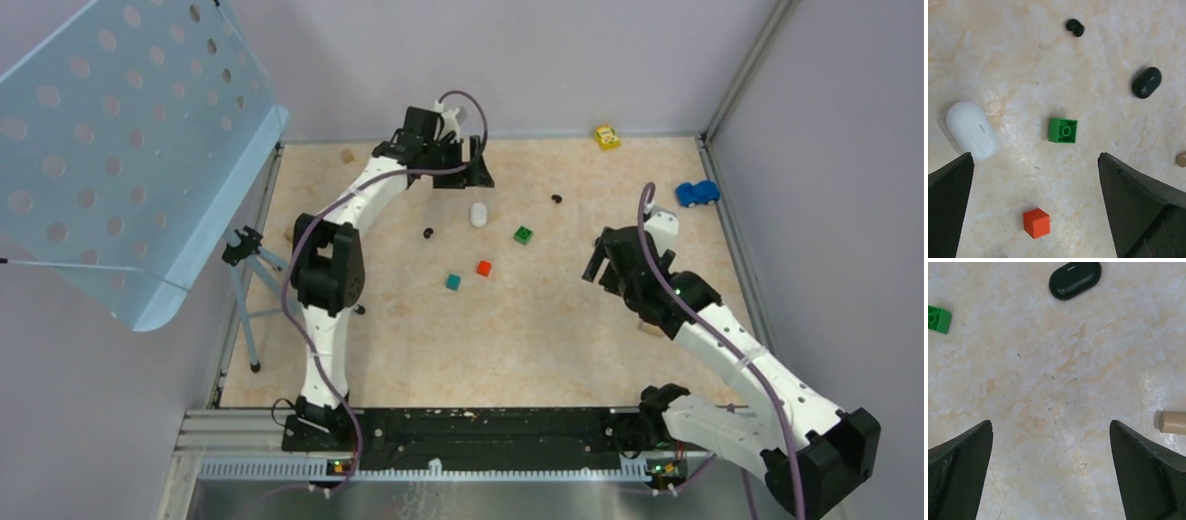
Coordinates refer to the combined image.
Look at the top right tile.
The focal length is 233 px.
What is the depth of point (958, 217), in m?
0.118
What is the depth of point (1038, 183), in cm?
31.5
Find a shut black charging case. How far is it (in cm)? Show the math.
Position in the image: (1147, 82)
Edge pixels: (1139, 74), (1154, 90)
Apparent size = sqrt((1154 - 1139)**2 + (90 - 74)**2) = 22 px
True size ~ 3.9 cm
Distance from the camera = focal length * true size / apparent size = 233 * 3.9 / 22 = 41.3 cm
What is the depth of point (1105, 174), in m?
0.134
